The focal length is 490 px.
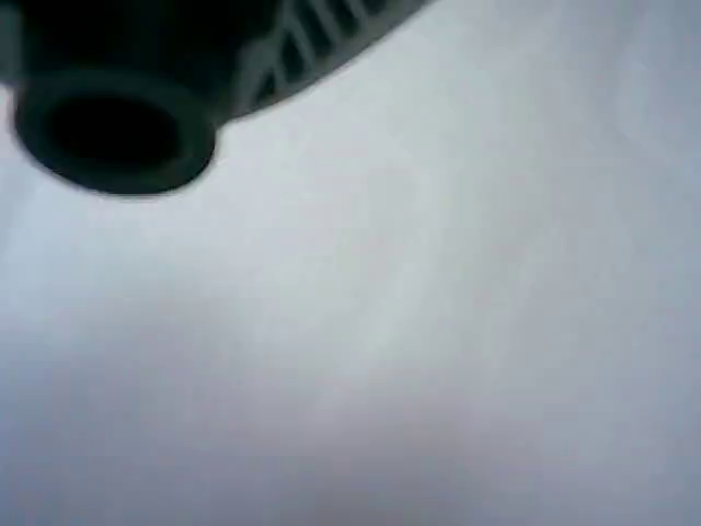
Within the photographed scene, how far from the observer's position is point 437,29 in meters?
0.151

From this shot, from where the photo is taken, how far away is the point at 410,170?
0.166m

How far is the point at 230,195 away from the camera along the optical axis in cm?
16.9

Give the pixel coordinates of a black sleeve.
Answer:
[115, 136]

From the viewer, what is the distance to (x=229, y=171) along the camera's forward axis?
0.545 ft

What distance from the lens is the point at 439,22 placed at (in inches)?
5.90

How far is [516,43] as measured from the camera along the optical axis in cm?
15.1
